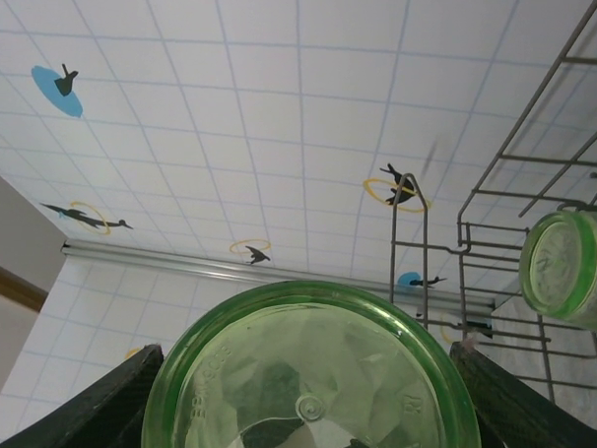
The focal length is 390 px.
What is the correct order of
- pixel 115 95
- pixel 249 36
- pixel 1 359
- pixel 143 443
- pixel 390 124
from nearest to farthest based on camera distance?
pixel 143 443
pixel 249 36
pixel 390 124
pixel 115 95
pixel 1 359

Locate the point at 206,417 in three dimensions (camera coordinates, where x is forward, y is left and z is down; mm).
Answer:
(80, 19, 41)

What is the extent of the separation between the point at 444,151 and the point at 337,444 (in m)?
0.432

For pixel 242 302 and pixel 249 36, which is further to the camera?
pixel 249 36

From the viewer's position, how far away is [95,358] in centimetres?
78.7

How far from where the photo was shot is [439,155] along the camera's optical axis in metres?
0.462

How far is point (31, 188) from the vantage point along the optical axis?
72.0 centimetres

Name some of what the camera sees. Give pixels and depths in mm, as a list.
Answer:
- translucent green tumbler (308, 377): 84 mm

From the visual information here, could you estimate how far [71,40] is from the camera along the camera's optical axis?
1.344ft

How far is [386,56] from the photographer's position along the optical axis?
36.1 centimetres

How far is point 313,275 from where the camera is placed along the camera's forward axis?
83.2 centimetres

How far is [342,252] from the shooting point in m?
0.725

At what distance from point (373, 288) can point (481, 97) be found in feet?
1.649

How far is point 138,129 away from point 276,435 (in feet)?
1.696

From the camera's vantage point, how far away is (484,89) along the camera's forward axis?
37.2 centimetres

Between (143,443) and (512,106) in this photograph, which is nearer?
(143,443)

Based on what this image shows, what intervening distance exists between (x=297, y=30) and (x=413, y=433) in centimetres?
35.6

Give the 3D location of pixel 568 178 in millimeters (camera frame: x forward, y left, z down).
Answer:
(450, -319, -53)
